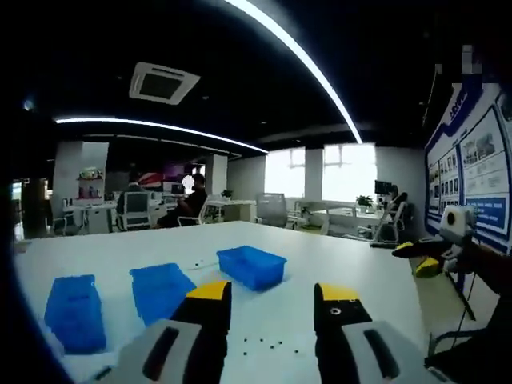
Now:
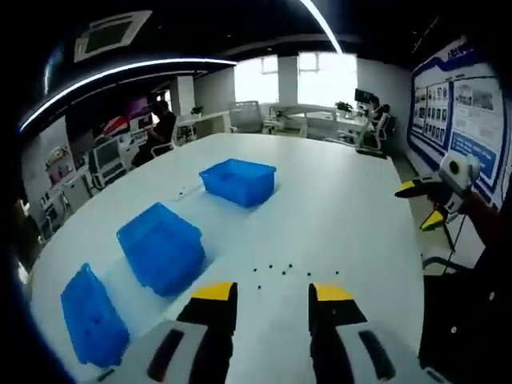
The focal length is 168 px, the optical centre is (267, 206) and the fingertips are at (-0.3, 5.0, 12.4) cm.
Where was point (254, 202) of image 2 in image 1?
[262, 286]
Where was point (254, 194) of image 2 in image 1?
[262, 279]
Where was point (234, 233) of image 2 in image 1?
[236, 308]
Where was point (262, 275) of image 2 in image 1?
[252, 345]
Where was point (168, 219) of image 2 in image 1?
[179, 279]
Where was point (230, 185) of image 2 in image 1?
[242, 268]
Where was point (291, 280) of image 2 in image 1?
[279, 354]
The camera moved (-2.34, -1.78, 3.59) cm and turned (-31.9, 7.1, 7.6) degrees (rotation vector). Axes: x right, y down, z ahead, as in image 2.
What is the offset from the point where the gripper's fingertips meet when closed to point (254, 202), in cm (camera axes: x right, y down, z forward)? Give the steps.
Same point in image 1: (262, 286)
Lens distortion: too large to triangulate
Estimated depth ≈ 37.0 cm
Right of the camera ≈ -2.9 cm
Down from the camera ≈ -1.1 cm
From the fingertips = (right, down, depth) − fingertips = (-2.9, -1.1, 37.0) − (-0.3, 5.0, 12.4) = (-2.6, -6.1, 24.6) cm
Is that point where the fingertips would close? no
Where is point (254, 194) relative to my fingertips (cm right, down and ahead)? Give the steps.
Same point in image 1: (262, 279)
Lens distortion: too large to triangulate
Estimated depth ≈ 35.7 cm
Right of the camera ≈ -2.9 cm
Down from the camera ≈ -2.8 cm
From the fingertips = (right, down, depth) − fingertips = (-2.9, -2.8, 35.7) − (-0.3, 5.0, 12.4) = (-2.6, -7.8, 23.3) cm
Is that point where the fingertips would close? no
